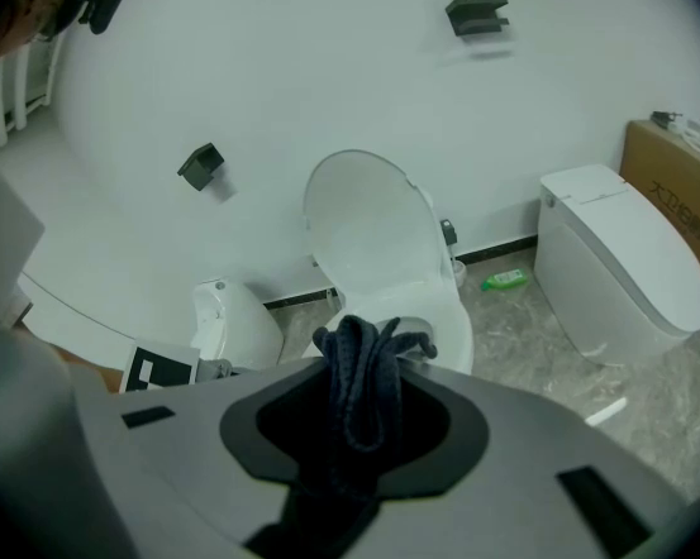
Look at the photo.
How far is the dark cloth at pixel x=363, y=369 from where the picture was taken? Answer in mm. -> 90
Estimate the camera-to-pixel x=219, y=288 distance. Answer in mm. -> 899
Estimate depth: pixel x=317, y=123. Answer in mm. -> 531
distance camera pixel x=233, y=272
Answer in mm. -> 1229
